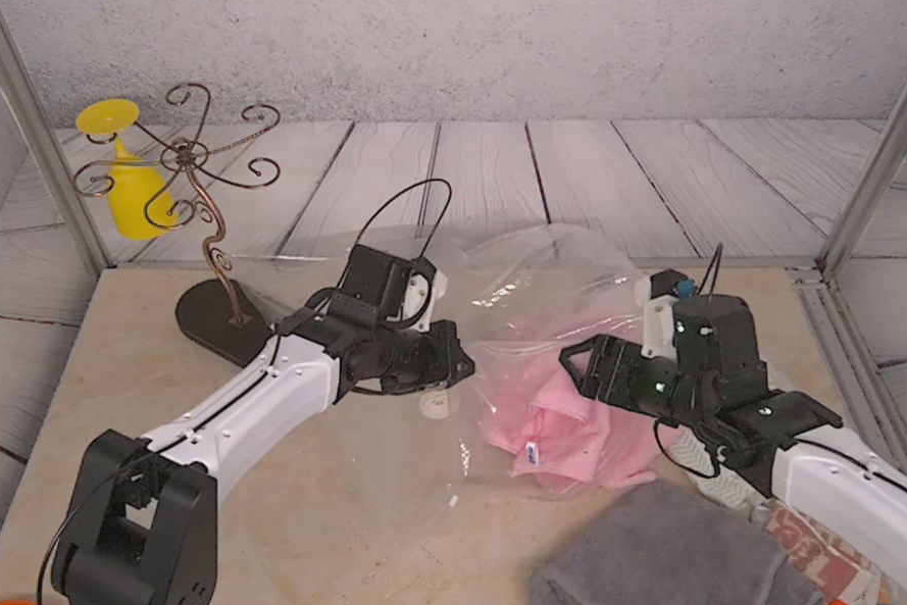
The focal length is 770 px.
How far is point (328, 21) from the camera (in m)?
0.970
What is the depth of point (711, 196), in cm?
118.5
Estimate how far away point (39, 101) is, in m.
1.041
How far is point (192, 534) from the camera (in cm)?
48.6
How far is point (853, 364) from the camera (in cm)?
113.1
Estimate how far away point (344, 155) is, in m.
1.127
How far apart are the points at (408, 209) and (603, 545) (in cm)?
43.9
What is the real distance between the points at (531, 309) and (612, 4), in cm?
39.1
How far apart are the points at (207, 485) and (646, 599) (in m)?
0.546
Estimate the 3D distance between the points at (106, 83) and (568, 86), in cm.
62.1
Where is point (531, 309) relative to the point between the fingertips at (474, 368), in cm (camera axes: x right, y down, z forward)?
7.8, -7.0, 9.9
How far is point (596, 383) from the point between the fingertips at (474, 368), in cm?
16.5
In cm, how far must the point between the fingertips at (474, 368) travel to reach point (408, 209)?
23.3
